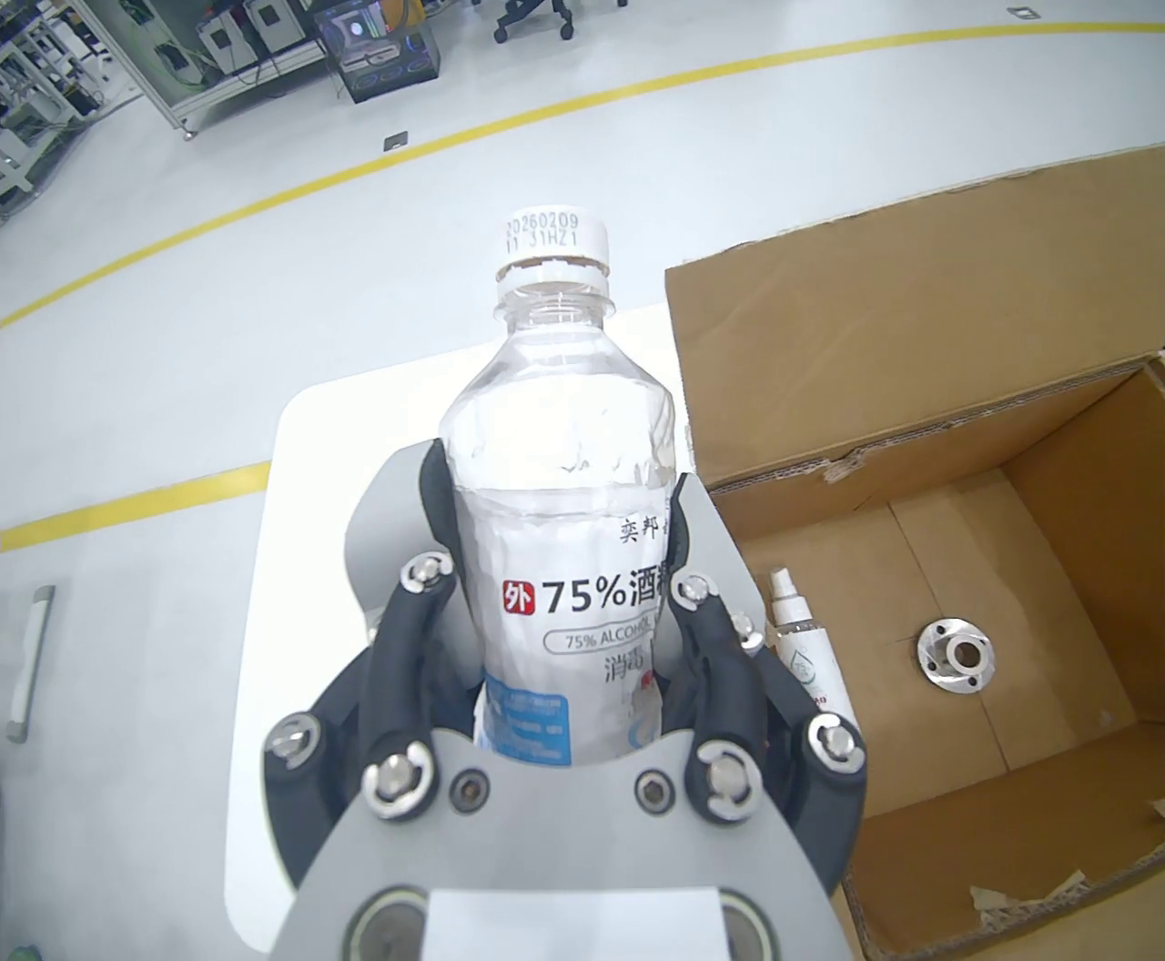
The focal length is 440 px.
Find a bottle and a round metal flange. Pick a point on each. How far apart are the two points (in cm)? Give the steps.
Bottle: at (560, 441), depth ≈ 9.6 cm
Round metal flange: at (957, 655), depth ≈ 32.3 cm
Offset in the image plane ≈ 34.0 cm
Depth offset = 32.3 − 9.6 = 22.7 cm
Total distance = √(offset in the image plane² + depth offset²) = √(34.0² + 22.7²) = 40.9 cm
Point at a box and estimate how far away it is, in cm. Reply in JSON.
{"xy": [928, 391], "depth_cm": 24.1}
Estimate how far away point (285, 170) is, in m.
1.927
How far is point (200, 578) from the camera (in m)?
1.190
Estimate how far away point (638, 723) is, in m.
0.111
